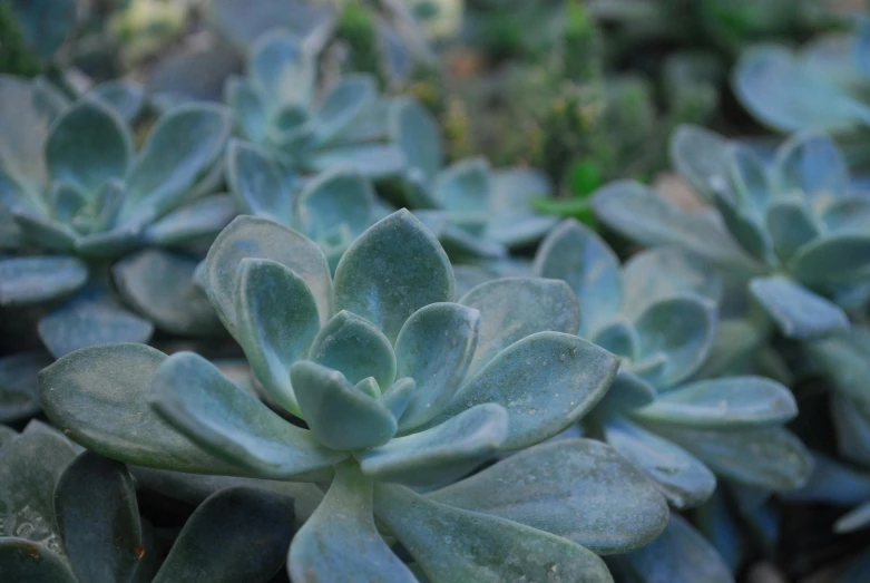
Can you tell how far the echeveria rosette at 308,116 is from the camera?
436 mm
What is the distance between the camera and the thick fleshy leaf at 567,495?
325 mm
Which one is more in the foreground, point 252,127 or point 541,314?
point 541,314
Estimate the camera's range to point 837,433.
430 mm
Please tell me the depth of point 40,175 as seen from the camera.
399 mm
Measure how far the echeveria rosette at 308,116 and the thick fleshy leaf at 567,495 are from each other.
183 mm
